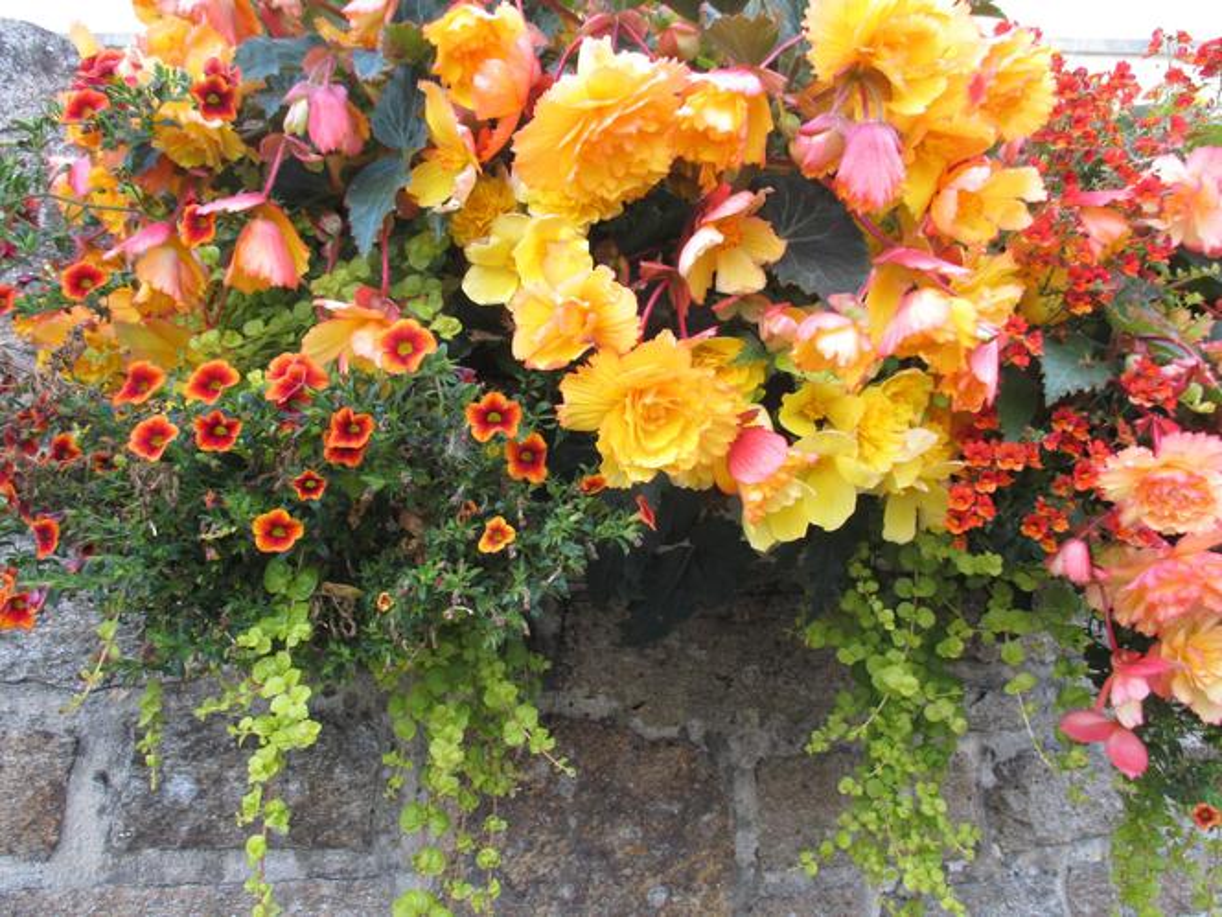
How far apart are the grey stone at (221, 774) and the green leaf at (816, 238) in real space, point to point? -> 0.571m.
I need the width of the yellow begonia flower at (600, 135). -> 0.105m.
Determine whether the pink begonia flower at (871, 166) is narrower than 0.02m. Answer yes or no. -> No.
